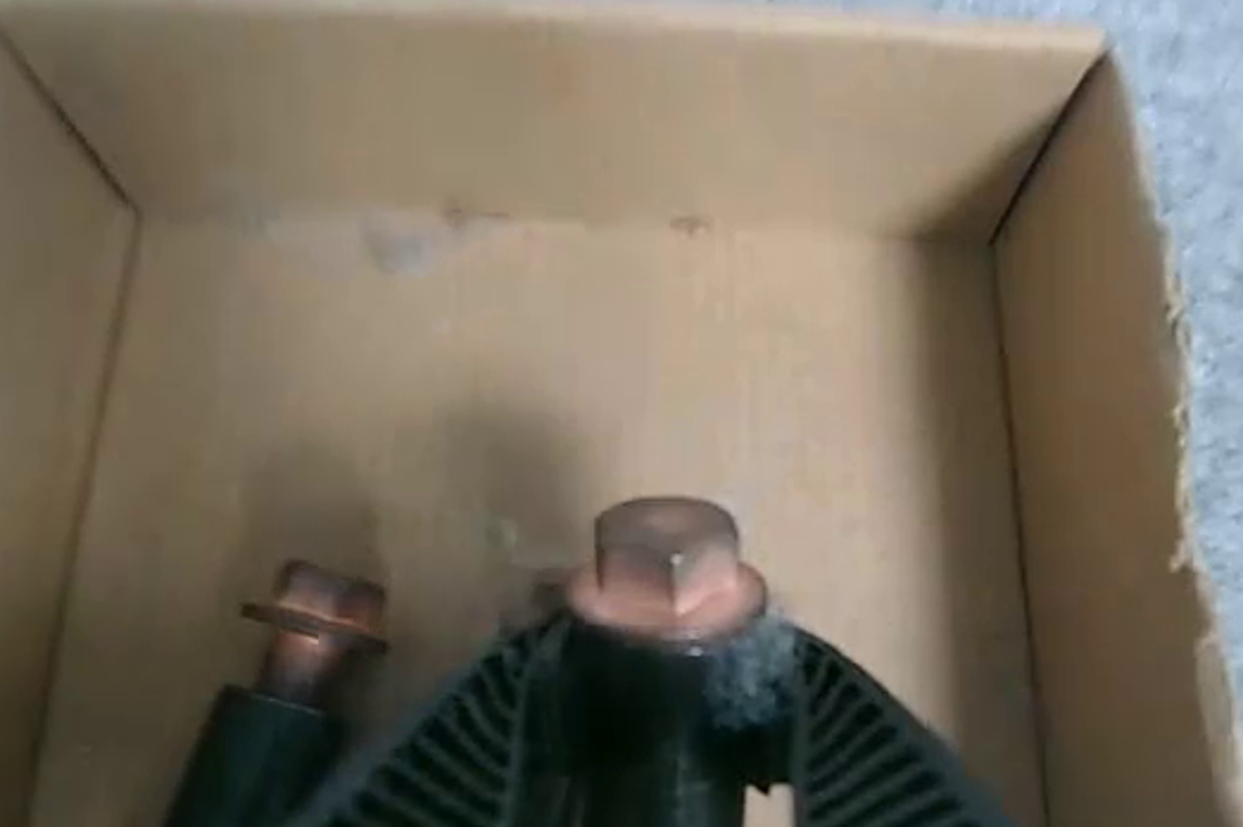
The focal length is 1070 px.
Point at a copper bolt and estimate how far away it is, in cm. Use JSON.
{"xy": [322, 611], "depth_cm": 14.7}
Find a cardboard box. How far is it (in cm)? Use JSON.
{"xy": [374, 281], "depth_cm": 18.3}
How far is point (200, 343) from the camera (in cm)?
17.7
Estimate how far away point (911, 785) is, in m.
0.10
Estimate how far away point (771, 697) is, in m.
0.11
